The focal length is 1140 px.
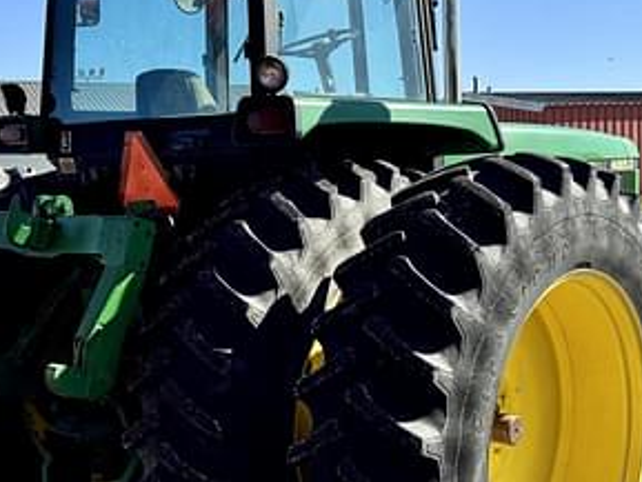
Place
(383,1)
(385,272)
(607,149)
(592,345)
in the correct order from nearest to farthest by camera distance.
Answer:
(385,272) < (592,345) < (383,1) < (607,149)

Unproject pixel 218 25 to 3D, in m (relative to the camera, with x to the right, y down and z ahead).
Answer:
(-0.37, -0.79, 4.19)

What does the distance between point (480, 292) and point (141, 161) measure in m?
1.21

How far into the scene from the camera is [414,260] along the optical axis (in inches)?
118

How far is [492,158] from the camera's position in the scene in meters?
3.46

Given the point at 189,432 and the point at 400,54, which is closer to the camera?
the point at 189,432

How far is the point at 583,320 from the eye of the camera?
12.3 ft

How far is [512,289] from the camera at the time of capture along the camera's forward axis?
309 centimetres

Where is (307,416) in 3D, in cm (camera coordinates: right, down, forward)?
(-4, 50, 326)

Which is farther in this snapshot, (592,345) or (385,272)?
(592,345)

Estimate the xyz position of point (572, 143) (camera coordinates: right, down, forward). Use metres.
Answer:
(1.28, -0.50, 5.79)

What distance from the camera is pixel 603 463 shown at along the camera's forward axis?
149 inches

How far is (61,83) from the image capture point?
4.65 meters

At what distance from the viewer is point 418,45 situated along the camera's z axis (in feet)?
15.1

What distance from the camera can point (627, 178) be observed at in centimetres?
653

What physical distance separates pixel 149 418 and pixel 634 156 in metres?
4.34

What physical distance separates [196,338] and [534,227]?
0.99 metres

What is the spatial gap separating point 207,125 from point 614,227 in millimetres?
1403

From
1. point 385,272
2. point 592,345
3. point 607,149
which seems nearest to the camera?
point 385,272

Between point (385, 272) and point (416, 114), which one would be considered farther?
point (416, 114)

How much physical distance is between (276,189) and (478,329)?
0.83m

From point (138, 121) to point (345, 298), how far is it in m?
1.56

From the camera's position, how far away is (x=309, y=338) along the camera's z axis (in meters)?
3.16
